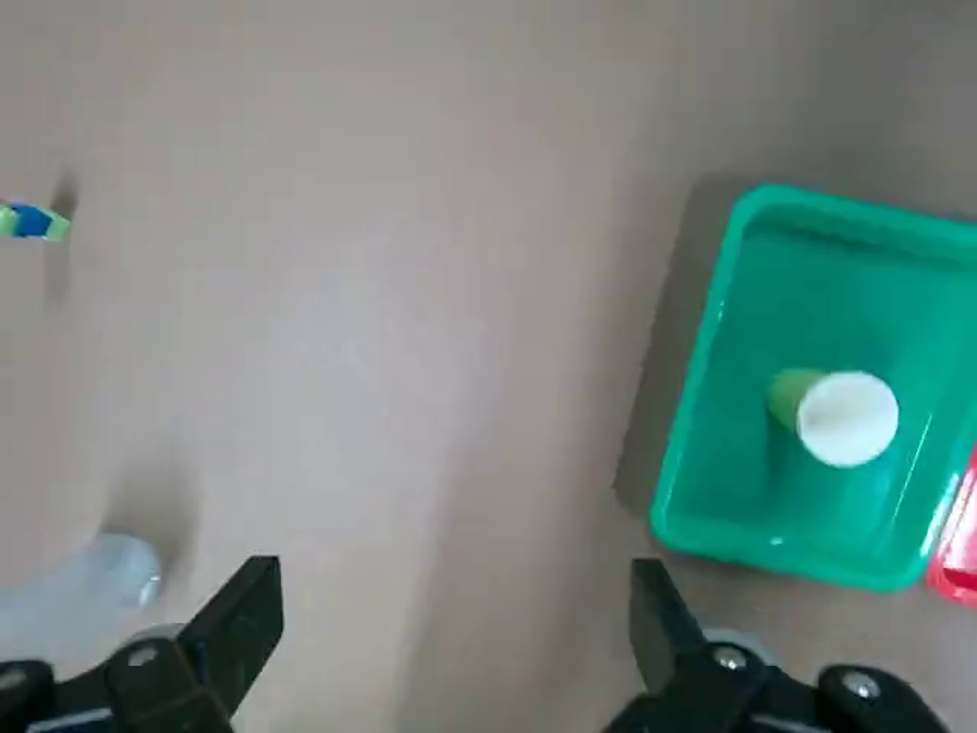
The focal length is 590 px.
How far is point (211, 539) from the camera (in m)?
0.60
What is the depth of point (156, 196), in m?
0.54
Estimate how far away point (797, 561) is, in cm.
54.3
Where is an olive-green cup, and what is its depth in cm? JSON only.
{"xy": [838, 414], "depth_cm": 45.2}
